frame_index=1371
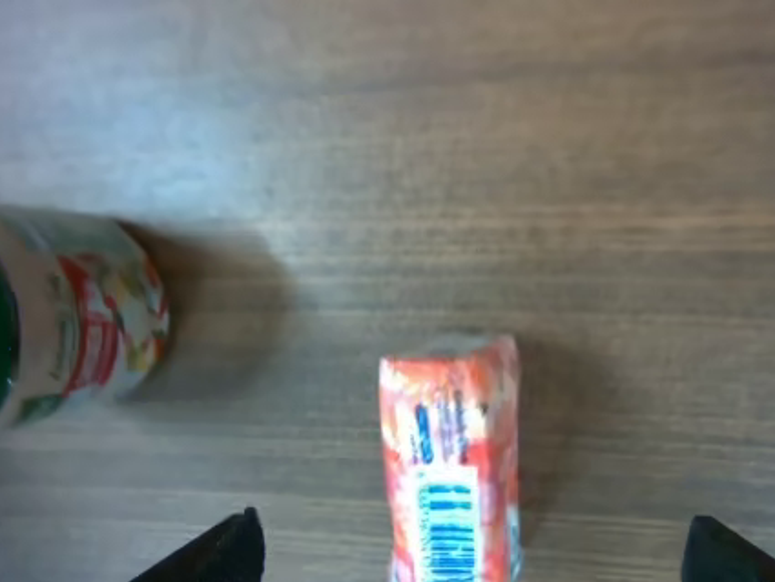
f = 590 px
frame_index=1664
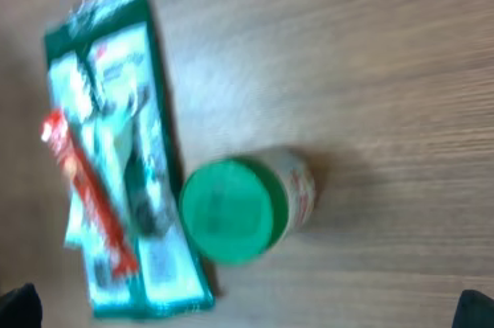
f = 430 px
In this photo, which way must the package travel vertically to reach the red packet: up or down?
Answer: down
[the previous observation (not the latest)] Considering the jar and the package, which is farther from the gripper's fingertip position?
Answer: the jar
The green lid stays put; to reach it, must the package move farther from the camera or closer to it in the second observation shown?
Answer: closer
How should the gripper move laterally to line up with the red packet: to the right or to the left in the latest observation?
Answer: left
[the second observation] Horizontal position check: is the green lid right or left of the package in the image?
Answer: right
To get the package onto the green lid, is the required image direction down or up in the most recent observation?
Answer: down
